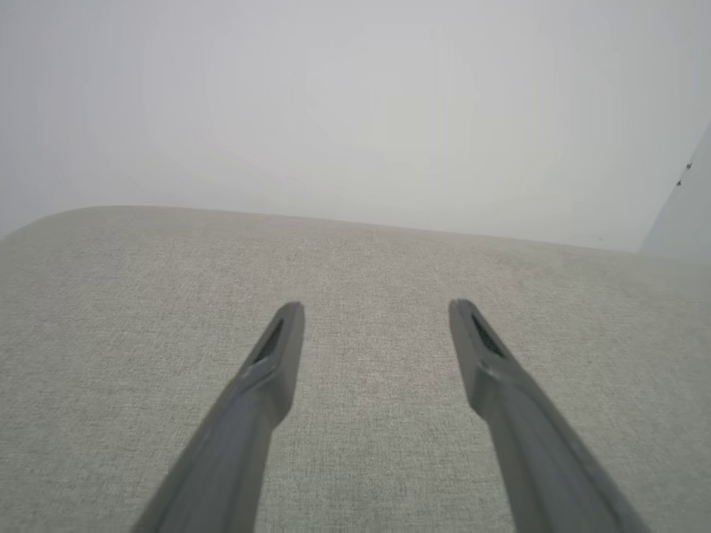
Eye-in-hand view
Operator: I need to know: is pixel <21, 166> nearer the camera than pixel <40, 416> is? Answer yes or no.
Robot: No.
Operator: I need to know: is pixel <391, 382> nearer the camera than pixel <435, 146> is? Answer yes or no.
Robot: Yes.
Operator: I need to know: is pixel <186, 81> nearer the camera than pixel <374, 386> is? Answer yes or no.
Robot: No.
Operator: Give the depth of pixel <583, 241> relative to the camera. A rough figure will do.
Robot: 74 cm.
